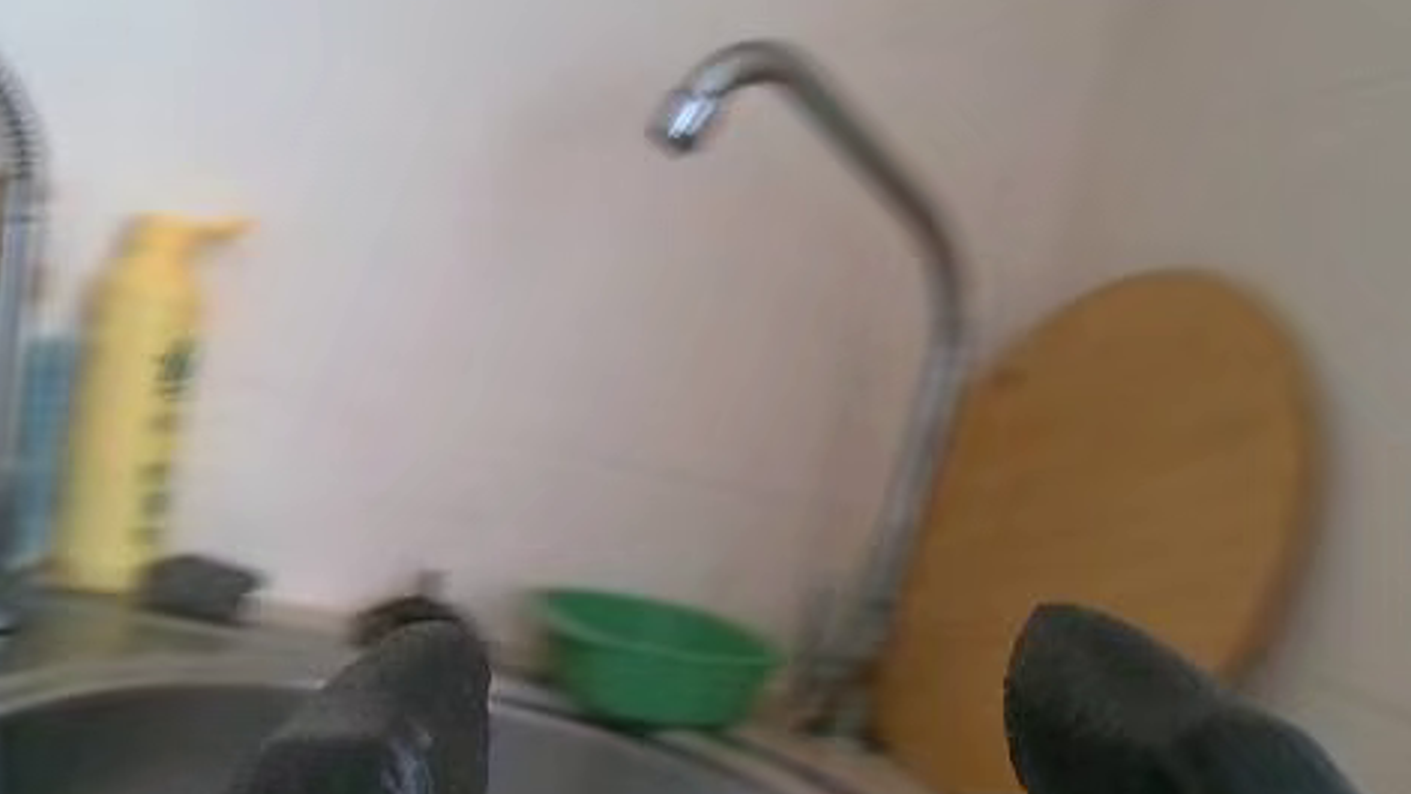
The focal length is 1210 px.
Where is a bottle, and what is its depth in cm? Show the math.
Position in the image: (142, 325)
Edges: (83, 588), (178, 219)
Apparent span = sqrt((178 - 83)^2 + (588 - 219)^2) = 381 px
Actual span ≈ 18.8 cm
Depth = focal length * actual span / apparent span = 1210 * 18.8 / 381 = 59.7 cm
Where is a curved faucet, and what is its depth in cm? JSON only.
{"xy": [846, 651], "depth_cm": 65.7}
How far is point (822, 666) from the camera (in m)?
0.666
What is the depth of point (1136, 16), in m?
0.748
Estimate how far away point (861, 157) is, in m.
0.571
